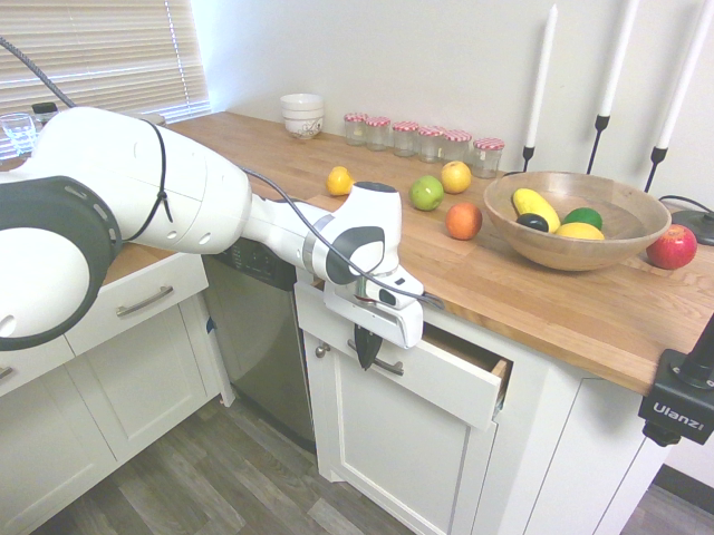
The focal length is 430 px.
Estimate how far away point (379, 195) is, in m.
0.617
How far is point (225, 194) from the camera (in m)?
0.399
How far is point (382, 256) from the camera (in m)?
0.627
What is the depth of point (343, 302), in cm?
77.3
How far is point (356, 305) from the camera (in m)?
0.749
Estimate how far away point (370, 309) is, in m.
0.725
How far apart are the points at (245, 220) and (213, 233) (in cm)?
3.8
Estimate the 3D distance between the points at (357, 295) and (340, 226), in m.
0.173
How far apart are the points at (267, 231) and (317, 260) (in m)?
0.091
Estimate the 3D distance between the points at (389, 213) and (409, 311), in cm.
15.6
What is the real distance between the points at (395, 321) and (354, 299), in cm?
9.3
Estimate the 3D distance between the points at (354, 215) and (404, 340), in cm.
22.4
